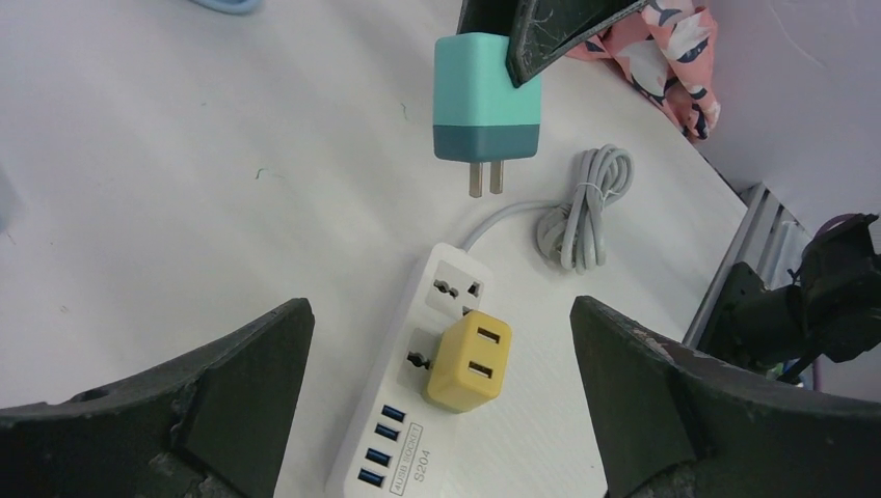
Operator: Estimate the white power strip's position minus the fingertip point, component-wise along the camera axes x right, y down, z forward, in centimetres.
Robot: -2.3, 8.0, 7.1
